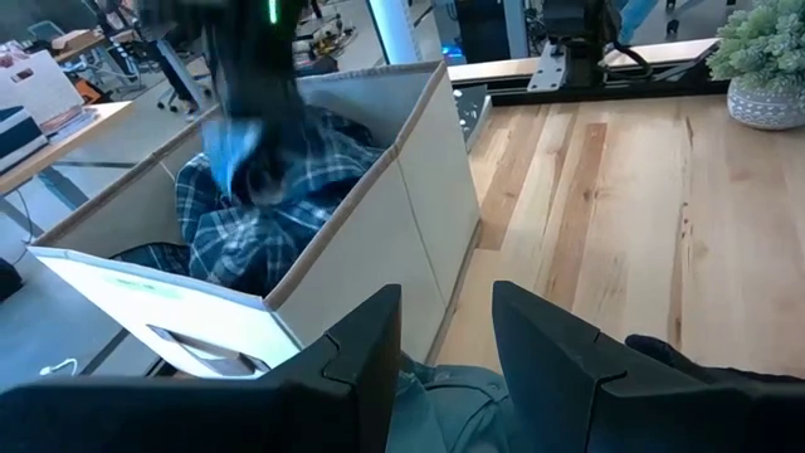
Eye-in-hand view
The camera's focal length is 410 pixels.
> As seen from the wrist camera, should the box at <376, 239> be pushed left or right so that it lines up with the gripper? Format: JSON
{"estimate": "right"}
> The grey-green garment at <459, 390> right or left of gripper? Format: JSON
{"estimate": "right"}
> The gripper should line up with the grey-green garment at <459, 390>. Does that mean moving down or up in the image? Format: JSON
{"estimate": "down"}
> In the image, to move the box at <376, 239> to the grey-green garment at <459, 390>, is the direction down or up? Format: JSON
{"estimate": "down"}
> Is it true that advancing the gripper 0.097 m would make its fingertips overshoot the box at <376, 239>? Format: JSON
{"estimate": false}
